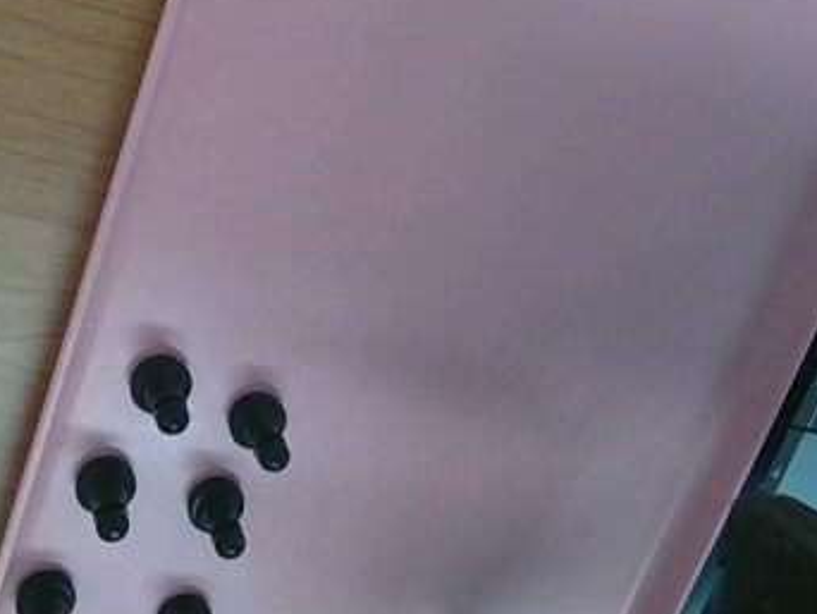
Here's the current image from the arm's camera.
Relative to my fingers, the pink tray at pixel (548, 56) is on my right.
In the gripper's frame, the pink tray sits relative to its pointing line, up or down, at 0.6 cm up.
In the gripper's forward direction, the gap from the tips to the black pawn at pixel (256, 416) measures 13.1 cm.
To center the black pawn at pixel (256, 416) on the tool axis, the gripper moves 0.8 cm left and 8.1 cm down.
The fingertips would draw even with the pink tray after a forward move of 17.2 cm.
